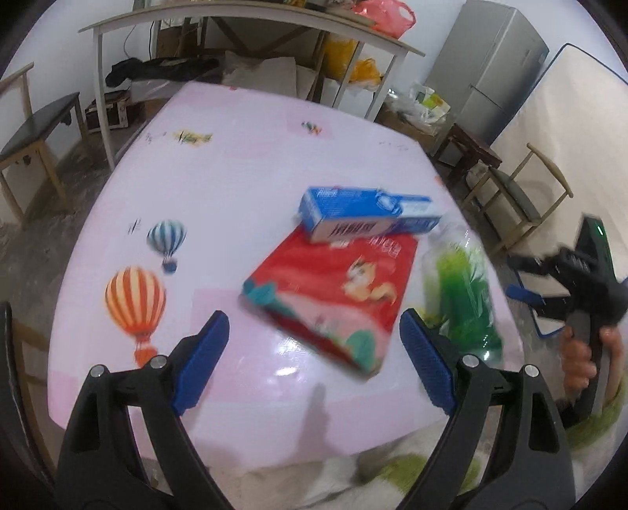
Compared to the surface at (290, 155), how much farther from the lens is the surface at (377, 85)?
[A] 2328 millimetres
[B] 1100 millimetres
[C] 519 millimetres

[B] 1100 millimetres

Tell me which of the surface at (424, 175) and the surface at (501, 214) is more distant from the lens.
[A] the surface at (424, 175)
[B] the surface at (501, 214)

[B] the surface at (501, 214)

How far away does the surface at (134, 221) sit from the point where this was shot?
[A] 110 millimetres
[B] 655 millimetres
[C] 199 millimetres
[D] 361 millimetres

[C] 199 millimetres

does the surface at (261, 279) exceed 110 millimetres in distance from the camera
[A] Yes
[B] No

[A] Yes

